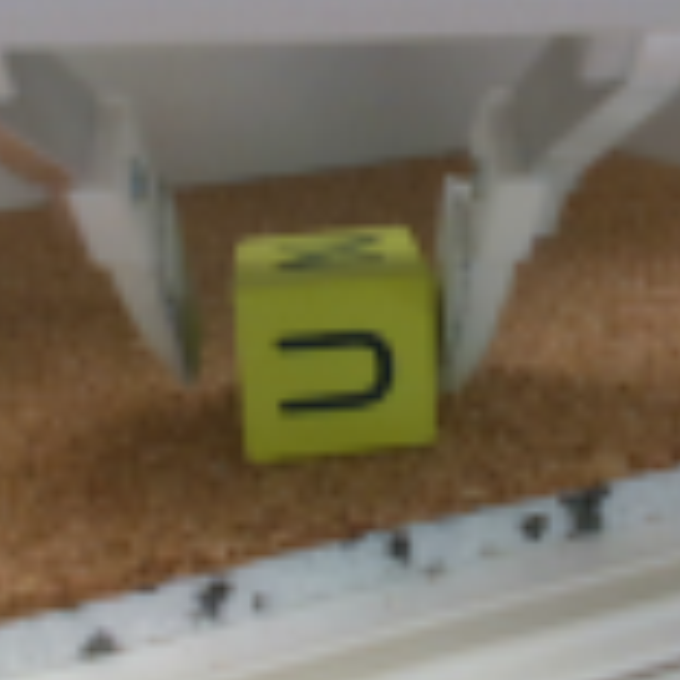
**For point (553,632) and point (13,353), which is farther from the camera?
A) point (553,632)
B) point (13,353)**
B) point (13,353)

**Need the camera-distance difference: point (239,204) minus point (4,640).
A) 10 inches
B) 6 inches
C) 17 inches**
A) 10 inches

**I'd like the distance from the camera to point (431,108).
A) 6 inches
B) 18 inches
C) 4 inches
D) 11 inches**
B) 18 inches

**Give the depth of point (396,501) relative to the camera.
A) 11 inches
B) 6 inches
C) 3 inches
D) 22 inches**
B) 6 inches

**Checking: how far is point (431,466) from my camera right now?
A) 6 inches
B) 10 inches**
A) 6 inches

